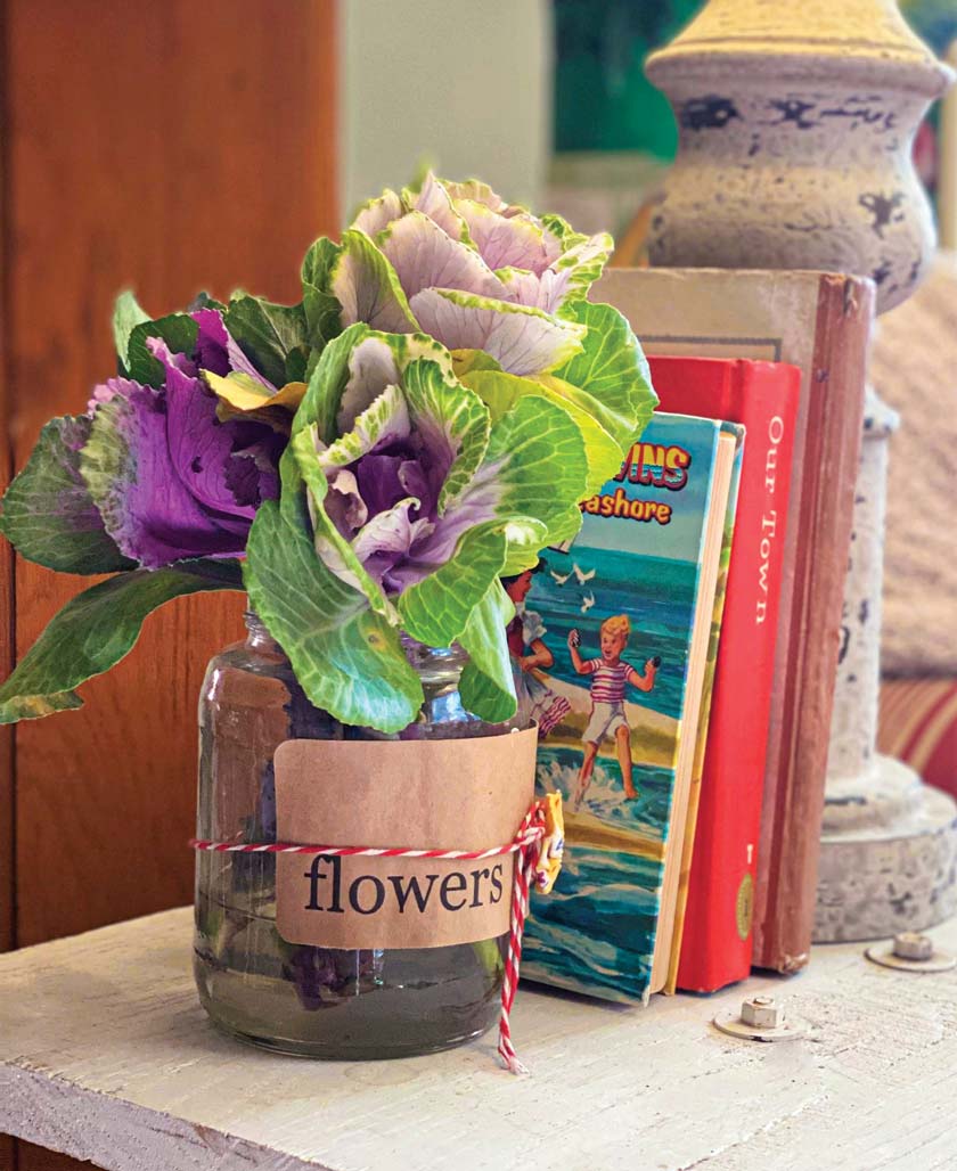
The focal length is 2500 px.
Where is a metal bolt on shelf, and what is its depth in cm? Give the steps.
Position in the image: (761, 1021)
Edge pixels: (714, 1017), (807, 1025)
Apparent size = sqrt((807 - 714)**2 + (1025 - 1017)**2) = 93 px
Real size ~ 3.1 cm
Depth = focal length * real size / apparent size = 2500 * 3.1 / 93 = 83.3 cm
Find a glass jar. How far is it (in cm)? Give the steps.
Position in the image: (244, 884)
Edge pixels: (247, 614), (364, 1056)
Apparent size = sqrt((364 - 247)**2 + (1056 - 614)**2) = 457 px
Real size ~ 14.2 cm
Depth = focal length * real size / apparent size = 2500 * 14.2 / 457 = 77.7 cm
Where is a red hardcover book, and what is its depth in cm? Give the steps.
Position in the image: (738, 657)
Edge pixels: (724, 985), (747, 362)
Apparent size = sqrt((747 - 724)**2 + (985 - 362)**2) = 623 px
Real size ~ 21.4 cm
Depth = focal length * real size / apparent size = 2500 * 21.4 / 623 = 85.9 cm
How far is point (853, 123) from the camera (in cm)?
94.2
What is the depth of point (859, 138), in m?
0.945
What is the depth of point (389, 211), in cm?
75.8
